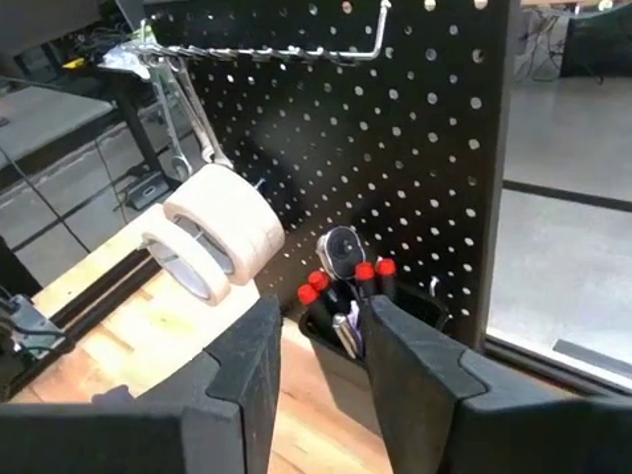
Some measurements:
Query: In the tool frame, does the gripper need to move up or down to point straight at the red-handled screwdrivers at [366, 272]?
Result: Down.
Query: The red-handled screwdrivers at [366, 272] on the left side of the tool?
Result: No.
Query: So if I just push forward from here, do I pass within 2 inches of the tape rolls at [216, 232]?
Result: No.
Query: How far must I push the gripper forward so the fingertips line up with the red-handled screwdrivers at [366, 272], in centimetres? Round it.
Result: Approximately 22 centimetres.
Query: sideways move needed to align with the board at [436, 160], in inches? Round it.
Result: Right 3 inches.
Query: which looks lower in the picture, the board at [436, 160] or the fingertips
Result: The fingertips.
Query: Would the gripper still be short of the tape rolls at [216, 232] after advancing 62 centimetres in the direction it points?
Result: No.
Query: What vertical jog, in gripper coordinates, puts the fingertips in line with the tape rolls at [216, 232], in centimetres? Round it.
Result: Down 7 centimetres.
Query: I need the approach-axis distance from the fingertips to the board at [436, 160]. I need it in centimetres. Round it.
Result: Approximately 18 centimetres.
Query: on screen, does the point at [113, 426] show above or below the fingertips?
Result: Below.
